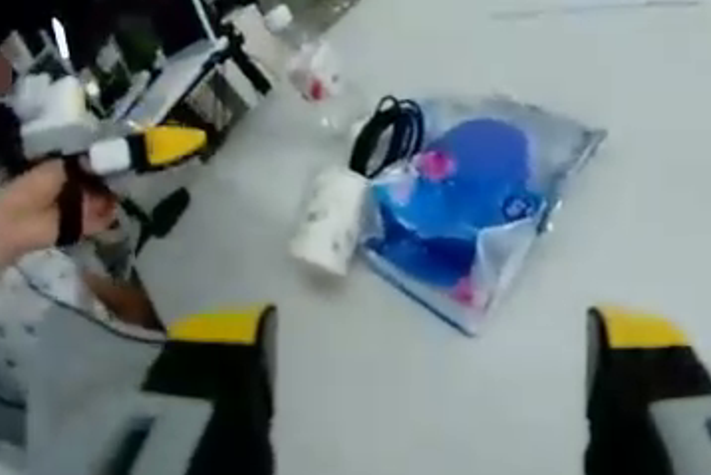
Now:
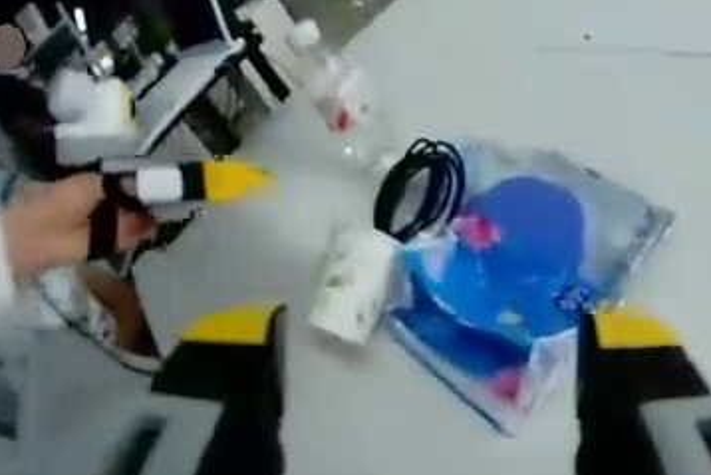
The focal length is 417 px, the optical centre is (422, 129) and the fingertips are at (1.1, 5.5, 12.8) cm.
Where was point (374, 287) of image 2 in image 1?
[347, 219]
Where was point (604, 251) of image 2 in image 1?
[545, 168]
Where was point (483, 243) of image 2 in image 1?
[440, 174]
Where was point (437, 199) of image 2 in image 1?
[401, 145]
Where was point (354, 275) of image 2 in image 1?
[328, 209]
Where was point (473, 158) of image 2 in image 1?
[432, 110]
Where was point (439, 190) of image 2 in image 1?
[402, 138]
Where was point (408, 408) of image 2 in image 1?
[382, 326]
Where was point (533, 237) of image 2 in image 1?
[483, 164]
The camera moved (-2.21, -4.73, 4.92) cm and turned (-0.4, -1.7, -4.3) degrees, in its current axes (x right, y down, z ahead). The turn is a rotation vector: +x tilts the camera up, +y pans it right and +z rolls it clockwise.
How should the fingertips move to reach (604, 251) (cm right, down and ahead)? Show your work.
Same point in image 1: (545, 168)
Lens distortion: too large to triangulate
Depth ≈ 25.7 cm
Right of the camera ≈ 12.5 cm
Down from the camera ≈ 8.3 cm
From the fingertips = (right, down, depth) - fingertips = (12.5, 8.3, 25.7) - (1.1, 5.5, 12.8) = (11.4, 2.8, 12.9) cm
Between the fingers? no
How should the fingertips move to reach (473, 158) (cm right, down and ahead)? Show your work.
Same point in image 1: (432, 110)
Lens distortion: small
Without the rotation = (432, 110) rotated by (0.4, 1.7, 4.3) degrees = (446, 108)
Shift in y = 108 - 158 = -50 px
Pixels from centre = 108 - 129 = -21 px
Depth = (focal length · move down - pixels from centre · move ahead) / shift = (417 · (-4.73) - (-21) · 4.92) / (-50) = (-1972.41 - (-103.32)) / (-50) = -1869.09 / (-50) = 37.4 cm
Right of the camera = (x - centre x) · depth / focal length = (473 - 422) · 37.4 / 417 = 4.6 cm
Down from the camera = (y - centre y) · depth / focal length = (158 - 129) · 37.4 / 417 = 2.6 cm
From the fingertips = (right, down, depth) - fingertips = (4.6, 2.6, 37.4) - (1.1, 5.5, 12.8) = (3.5, -2.9, 24.6) cm
Between the fingers? no
